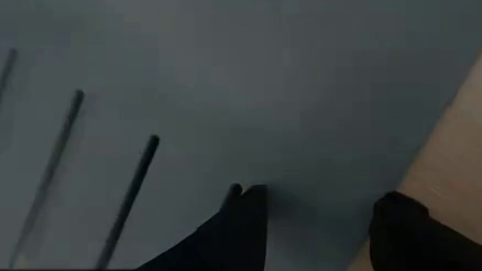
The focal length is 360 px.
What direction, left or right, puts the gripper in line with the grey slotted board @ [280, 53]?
Left
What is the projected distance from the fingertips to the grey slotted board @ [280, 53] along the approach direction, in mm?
21 mm
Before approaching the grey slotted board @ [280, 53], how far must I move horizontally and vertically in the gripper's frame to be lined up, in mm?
Left: 12 mm and up: 42 mm
